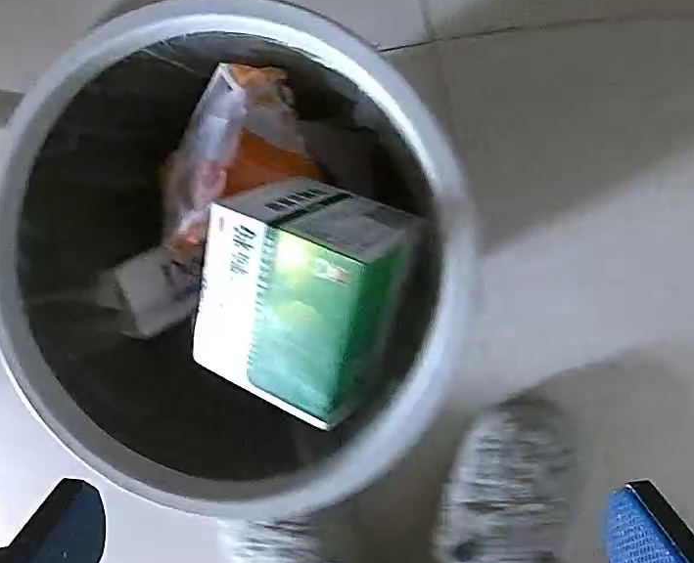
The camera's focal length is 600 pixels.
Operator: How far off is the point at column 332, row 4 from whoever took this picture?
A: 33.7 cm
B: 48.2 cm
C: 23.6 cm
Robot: B
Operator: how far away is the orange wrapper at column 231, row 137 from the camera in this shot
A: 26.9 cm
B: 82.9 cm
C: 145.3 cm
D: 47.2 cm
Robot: A
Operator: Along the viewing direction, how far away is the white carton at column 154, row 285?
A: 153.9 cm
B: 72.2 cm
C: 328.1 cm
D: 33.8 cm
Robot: D
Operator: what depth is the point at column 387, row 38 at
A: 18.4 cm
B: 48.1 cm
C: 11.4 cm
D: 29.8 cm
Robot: B
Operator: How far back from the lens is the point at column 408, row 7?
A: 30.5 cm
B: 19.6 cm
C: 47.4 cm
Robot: C
